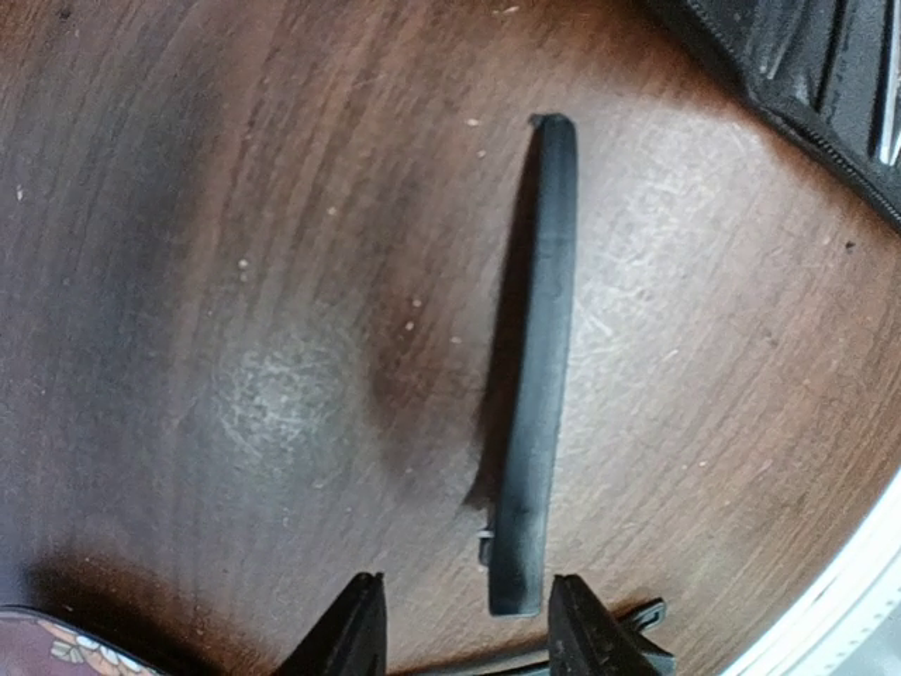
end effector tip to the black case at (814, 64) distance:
15.2 cm
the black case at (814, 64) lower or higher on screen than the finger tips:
higher
